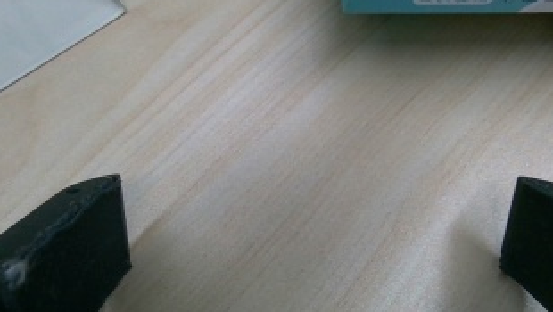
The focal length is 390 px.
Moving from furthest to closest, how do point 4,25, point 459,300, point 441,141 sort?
point 4,25 → point 441,141 → point 459,300

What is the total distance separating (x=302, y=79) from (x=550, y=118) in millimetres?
76

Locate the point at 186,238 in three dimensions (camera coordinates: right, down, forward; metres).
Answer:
(-0.023, 0.021, 0.099)

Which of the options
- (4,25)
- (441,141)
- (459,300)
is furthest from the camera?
(4,25)

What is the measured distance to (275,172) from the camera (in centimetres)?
10.8

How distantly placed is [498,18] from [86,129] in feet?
0.461

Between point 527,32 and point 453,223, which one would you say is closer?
point 453,223

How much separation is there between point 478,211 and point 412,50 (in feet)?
0.186

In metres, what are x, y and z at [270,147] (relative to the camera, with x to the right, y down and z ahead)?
(-0.002, -0.003, 0.111)

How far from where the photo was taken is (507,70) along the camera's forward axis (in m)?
0.124

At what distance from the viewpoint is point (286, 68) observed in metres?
0.125

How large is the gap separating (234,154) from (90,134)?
0.043m

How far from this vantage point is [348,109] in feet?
0.384

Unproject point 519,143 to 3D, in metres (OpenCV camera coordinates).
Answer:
(0.071, -0.004, 0.111)

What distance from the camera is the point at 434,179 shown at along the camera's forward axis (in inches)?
4.18

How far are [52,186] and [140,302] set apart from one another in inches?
1.63

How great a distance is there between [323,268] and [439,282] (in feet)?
0.093

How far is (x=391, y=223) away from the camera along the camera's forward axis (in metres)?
0.100

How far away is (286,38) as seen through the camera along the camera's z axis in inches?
5.14

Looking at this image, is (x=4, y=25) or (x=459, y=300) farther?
(x=4, y=25)

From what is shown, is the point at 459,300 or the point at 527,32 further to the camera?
the point at 527,32

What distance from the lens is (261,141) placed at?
112 millimetres

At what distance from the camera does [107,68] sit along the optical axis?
125 mm
